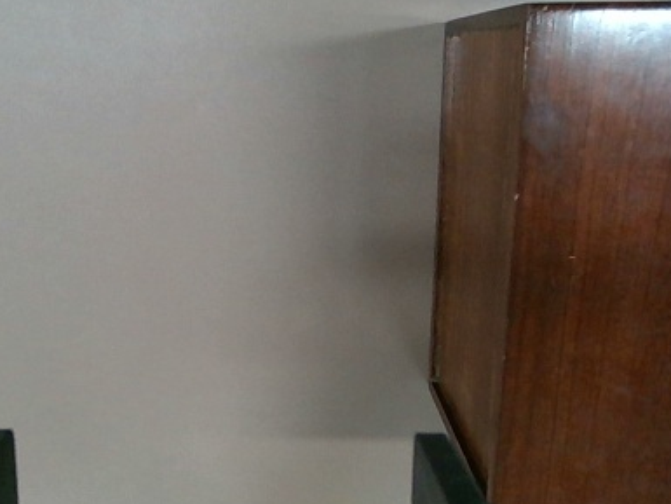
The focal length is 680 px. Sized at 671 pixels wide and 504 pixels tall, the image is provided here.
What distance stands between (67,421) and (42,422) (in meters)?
0.03

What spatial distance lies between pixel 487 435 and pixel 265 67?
1.157 ft

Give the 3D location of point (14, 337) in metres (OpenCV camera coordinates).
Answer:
(-0.321, 0.086, 0.649)

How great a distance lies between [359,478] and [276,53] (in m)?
0.43

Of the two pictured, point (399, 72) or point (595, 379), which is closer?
point (595, 379)

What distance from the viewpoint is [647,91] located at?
413 millimetres

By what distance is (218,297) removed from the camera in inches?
25.66

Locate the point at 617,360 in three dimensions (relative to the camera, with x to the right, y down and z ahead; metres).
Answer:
(0.178, 0.068, 0.458)

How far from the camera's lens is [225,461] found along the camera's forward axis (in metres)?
0.70

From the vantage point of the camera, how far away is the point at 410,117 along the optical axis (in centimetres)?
61.8

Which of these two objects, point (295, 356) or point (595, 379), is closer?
point (595, 379)

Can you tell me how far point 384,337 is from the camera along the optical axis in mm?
674

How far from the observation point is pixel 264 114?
608 mm

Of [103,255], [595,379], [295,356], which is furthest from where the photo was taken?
[295,356]

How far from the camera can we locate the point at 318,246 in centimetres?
64.5

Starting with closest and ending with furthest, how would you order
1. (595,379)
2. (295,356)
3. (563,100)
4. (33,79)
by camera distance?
1. (563,100)
2. (595,379)
3. (33,79)
4. (295,356)

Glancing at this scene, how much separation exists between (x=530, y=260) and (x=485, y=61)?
0.485 ft

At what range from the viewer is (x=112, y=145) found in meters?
0.60

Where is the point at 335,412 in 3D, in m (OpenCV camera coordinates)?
(-0.002, 0.160, 0.692)

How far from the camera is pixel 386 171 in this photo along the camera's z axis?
630 millimetres

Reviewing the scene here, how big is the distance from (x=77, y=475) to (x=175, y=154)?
0.36 m

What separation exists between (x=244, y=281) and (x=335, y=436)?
7.37 inches

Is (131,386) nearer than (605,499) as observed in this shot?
No
